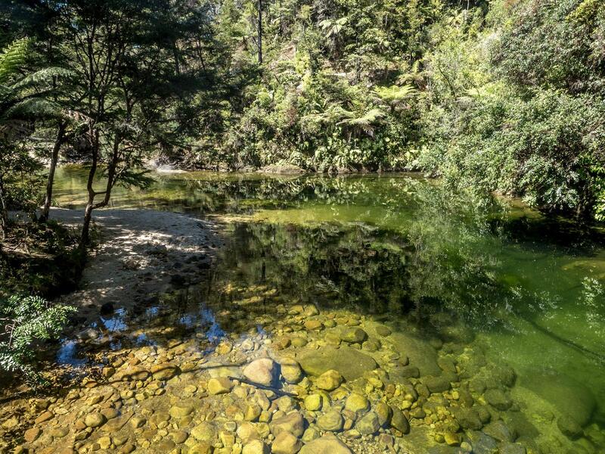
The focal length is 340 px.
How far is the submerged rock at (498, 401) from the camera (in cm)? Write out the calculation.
Endpoints: (487, 390), (509, 408)
Physical size ≈ 38.5 cm
Apparent size = sqrt((509 - 487)^2 + (408 - 390)^2) = 28 px
Distance = focal length * physical size / apparent size = 340 * 38.5 / 28 = 467.5 cm
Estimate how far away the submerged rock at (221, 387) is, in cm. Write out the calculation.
Endpoints: (206, 386), (232, 386)
Physical size ≈ 35.1 cm
Apparent size = 232 - 206 = 26 px
Distance = focal length * physical size / apparent size = 340 * 35.1 / 26 = 459.0 cm
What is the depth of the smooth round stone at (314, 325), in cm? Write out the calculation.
Endpoints: (304, 325), (322, 324)
Physical size ≈ 33.9 cm
Apparent size = sqrt((322 - 304)^2 + (325 - 324)^2) = 18 px
Distance = focal length * physical size / apparent size = 340 * 33.9 / 18 = 640.3 cm
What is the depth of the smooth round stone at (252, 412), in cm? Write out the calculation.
Endpoints: (244, 413), (261, 413)
Physical size ≈ 20.6 cm
Apparent size = 261 - 244 = 17 px
Distance = focal length * physical size / apparent size = 340 * 20.6 / 17 = 412.0 cm
